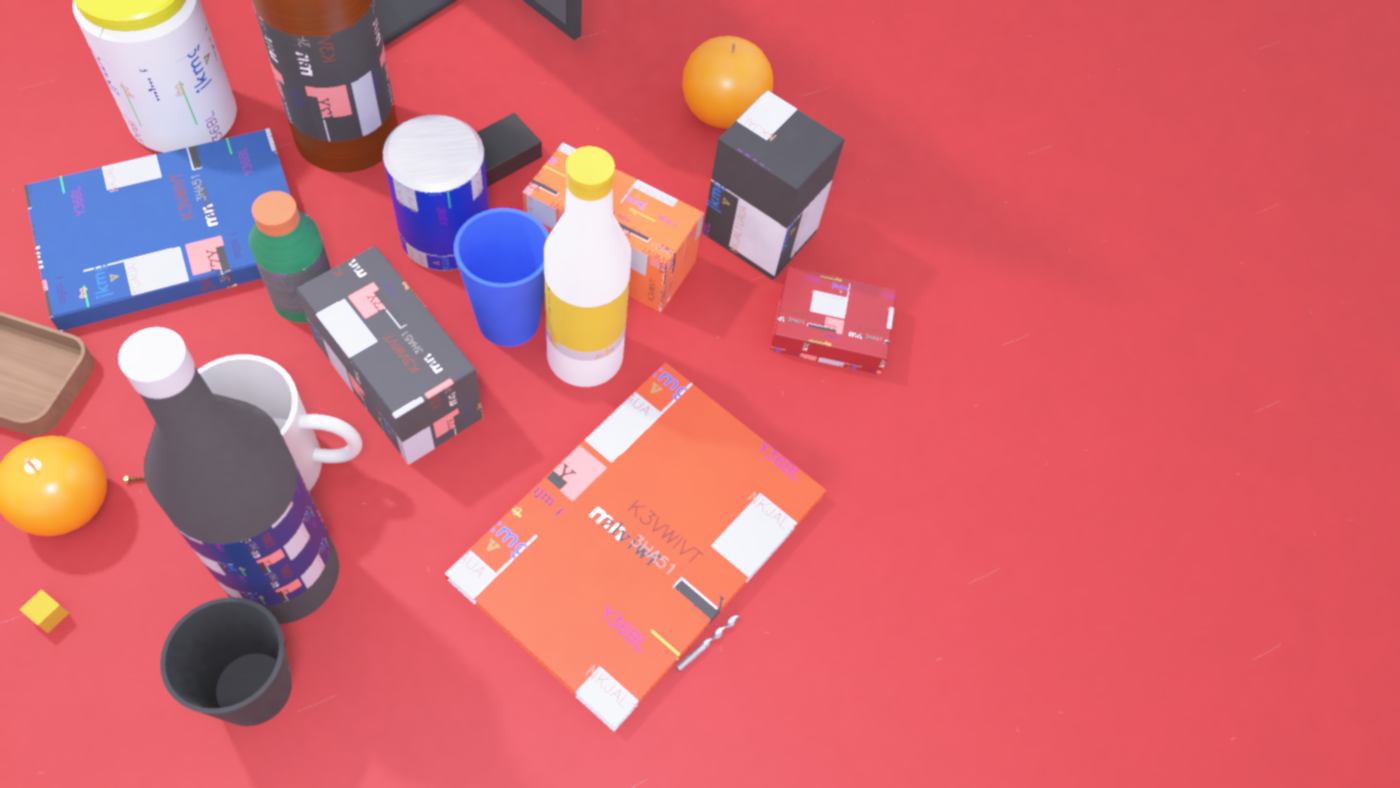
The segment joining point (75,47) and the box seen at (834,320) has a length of 71cm.
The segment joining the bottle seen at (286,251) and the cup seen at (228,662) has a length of 29cm.
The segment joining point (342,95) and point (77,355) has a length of 28cm.
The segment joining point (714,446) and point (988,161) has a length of 40cm.
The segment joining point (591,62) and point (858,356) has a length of 39cm.
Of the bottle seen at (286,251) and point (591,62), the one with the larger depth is point (591,62).
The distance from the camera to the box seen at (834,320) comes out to 94cm.
